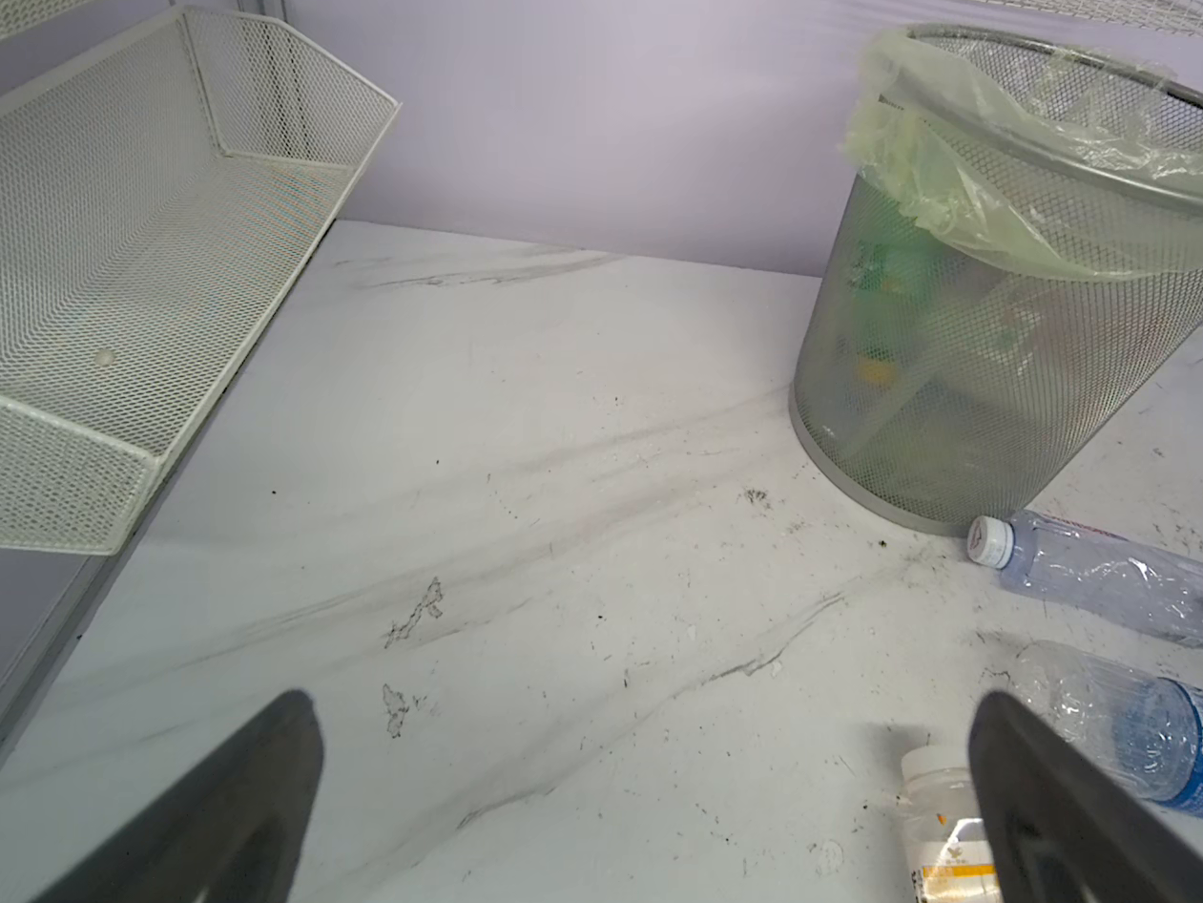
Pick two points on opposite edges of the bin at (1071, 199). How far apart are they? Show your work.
True size ≈ 31.8 cm
Opposite edges: (1023, 504), (1124, 62)
Apparent size = √((1124 - 1023)² + (504 - 62)²) = 453 px
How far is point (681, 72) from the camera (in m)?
0.630
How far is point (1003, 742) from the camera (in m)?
0.088
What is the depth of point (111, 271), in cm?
37.7
